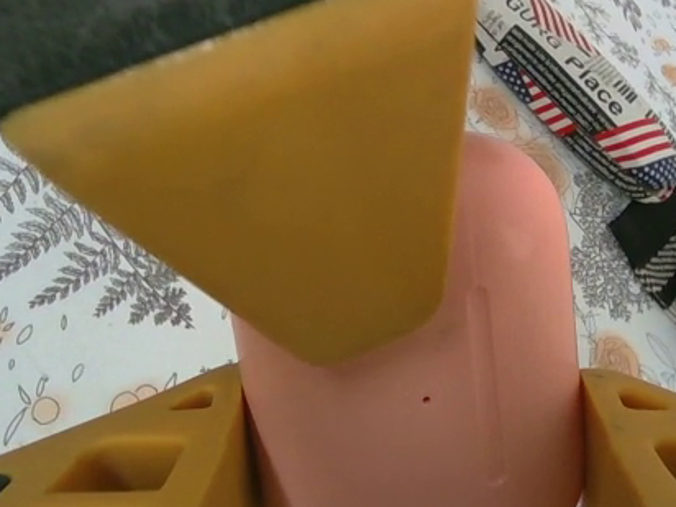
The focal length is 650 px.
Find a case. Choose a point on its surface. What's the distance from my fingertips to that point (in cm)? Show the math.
Where the fingertips would meet: pixel (420, 404), depth ≈ 9.4 cm
Case: pixel (456, 384), depth ≈ 7.7 cm
Ahead = object depth - fingertip depth = 7.7 - 9.4 = -1.7 cm
Right of the fingertips ≈ 0.4 cm
Down from the fingertips ≈ -0.8 cm
Distance = √(ahead² + right² + down²) = √((-1.7)² + 0.4² + (-0.8)²) = 1.9 cm
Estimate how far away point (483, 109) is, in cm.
35.7
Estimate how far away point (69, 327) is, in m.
0.225
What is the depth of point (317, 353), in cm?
7.0
